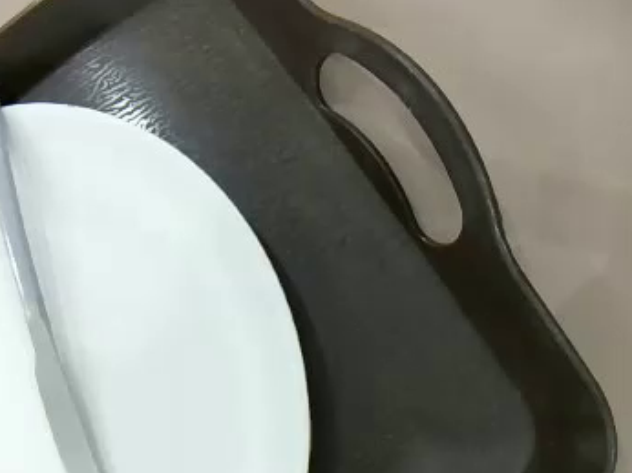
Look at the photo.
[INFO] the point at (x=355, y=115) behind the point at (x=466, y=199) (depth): 1.7 in
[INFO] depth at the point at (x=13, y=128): 9.9 in
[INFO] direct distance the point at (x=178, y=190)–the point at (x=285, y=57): 2.9 in
